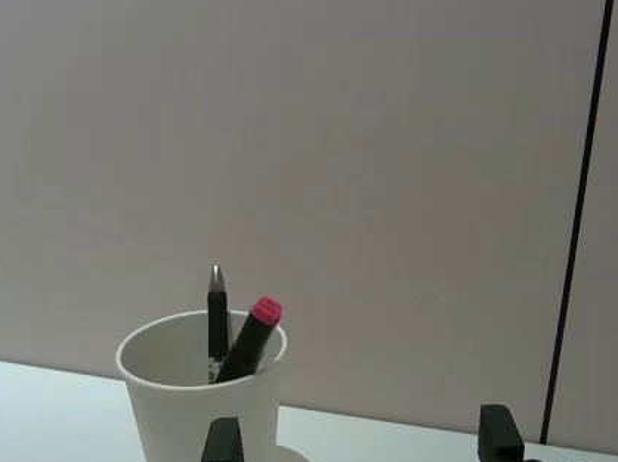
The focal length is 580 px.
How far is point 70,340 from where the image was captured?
0.48 m

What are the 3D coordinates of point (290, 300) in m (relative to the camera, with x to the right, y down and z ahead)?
(-0.013, 0.050, 0.414)

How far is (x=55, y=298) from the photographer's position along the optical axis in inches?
18.61

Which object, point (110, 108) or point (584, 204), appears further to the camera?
point (110, 108)

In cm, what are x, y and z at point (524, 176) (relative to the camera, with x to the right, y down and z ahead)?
(12.9, -3.3, 34.3)

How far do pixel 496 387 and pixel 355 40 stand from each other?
0.25 metres

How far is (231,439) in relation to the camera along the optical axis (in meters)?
0.15

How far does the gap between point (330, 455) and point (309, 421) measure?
4.0 cm

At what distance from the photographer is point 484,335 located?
380mm

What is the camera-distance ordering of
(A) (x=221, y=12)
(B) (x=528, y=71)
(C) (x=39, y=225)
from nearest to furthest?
(B) (x=528, y=71) < (A) (x=221, y=12) < (C) (x=39, y=225)

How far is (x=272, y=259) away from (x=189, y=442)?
156mm

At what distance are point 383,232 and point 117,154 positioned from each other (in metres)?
0.19

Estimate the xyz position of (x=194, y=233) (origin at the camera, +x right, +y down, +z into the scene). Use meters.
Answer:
(-0.081, 0.003, 0.420)

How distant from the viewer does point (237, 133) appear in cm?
38.9

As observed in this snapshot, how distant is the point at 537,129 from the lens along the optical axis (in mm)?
333

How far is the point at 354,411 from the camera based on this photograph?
1.395 ft

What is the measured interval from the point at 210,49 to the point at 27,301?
0.26 meters

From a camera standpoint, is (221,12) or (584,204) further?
(221,12)

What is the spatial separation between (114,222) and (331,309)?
0.564ft

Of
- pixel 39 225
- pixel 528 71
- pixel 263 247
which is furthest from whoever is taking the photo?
pixel 39 225

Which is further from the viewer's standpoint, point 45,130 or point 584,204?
point 45,130

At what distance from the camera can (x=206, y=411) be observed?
0.27 meters

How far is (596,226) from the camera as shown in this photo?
33.9cm
